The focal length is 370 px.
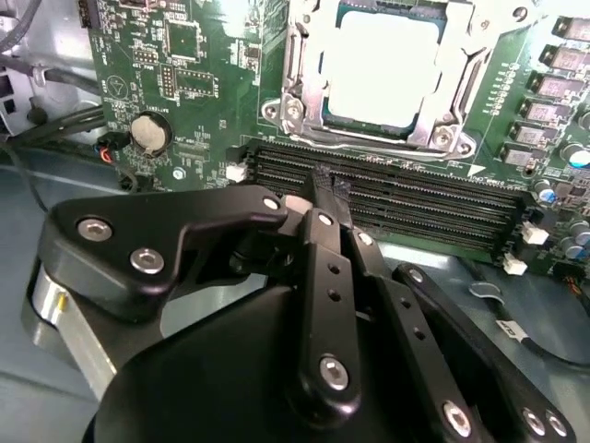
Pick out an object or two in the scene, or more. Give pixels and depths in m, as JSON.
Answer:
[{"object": "thin metal lever", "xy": [474, 78], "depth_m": 0.151}, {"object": "cpu cover", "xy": [297, 88], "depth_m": 0.167}]

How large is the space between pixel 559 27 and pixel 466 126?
47mm

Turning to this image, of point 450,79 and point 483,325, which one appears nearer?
point 450,79

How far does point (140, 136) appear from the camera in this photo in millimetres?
199

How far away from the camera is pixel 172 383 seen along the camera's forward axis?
0.057 metres

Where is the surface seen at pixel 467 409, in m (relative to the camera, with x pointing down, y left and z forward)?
(0.036, -0.033, 0.068)

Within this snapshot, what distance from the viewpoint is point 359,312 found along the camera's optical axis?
0.320 ft

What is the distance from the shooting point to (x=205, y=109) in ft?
0.617

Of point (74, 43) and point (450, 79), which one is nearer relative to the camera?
point (450, 79)

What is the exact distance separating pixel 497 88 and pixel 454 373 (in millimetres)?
120

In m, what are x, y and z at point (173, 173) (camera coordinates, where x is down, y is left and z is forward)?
(-0.027, 0.070, 0.213)

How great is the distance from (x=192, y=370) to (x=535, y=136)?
16.4cm

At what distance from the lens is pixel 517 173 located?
0.171 meters

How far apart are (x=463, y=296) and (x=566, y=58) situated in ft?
0.374

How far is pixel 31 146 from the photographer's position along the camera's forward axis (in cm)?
23.3

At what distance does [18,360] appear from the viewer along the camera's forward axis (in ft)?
0.437

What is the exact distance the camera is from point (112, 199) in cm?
8.2

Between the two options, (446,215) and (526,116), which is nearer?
(526,116)
